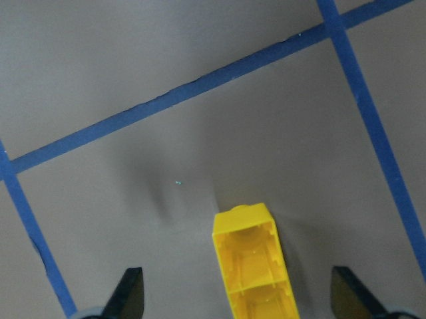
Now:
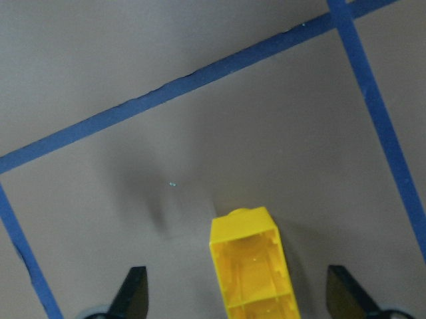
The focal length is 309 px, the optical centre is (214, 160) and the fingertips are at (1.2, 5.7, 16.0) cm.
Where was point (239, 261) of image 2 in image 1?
[240, 253]
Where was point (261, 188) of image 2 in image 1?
[260, 186]
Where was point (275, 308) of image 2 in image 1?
[273, 297]
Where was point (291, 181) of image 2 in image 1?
[288, 180]
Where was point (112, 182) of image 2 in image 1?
[122, 181]
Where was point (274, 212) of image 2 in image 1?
[272, 209]
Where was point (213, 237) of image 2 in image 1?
[215, 229]
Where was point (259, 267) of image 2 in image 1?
[259, 258]
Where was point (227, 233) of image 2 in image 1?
[228, 225]
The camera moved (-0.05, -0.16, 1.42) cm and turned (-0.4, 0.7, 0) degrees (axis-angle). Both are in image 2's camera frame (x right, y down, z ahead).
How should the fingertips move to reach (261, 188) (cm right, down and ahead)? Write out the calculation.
In image 1: (260, 186)
Lens distortion: small
With the camera's turn undone = (260, 186) rotated by (0.4, -0.7, 0) degrees = (256, 184)
Shift in x = 256 - 261 = -5 px, too small to triangulate
Estimated depth ≈ 18.9 cm
Right of the camera = (x - centre x) * depth / focal length = (261 - 214) * 18.9 / 309 = 2.9 cm
Down from the camera = (y - centre y) * depth / focal length = (188 - 160) * 18.9 / 309 = 1.7 cm
Offset = (right, down, depth) - fingertips = (2.9, 1.7, 18.9) - (1.2, 5.7, 16.0) = (1.7, -4.0, 2.9) cm
Between the fingers? no
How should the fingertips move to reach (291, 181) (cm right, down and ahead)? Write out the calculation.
In image 1: (288, 180)
Lens distortion: small
With the camera's turn undone = (288, 180) rotated by (0.4, -0.7, 0) degrees = (284, 178)
Shift in x = 284 - 291 = -7 px, too small to triangulate
Estimated depth ≈ 18.8 cm
Right of the camera = (x - centre x) * depth / focal length = (291 - 214) * 18.8 / 309 = 4.7 cm
Down from the camera = (y - centre y) * depth / focal length = (181 - 160) * 18.8 / 309 = 1.3 cm
Offset = (right, down, depth) - fingertips = (4.7, 1.3, 18.8) - (1.2, 5.7, 16.0) = (3.5, -4.4, 2.8) cm
Between the fingers? no
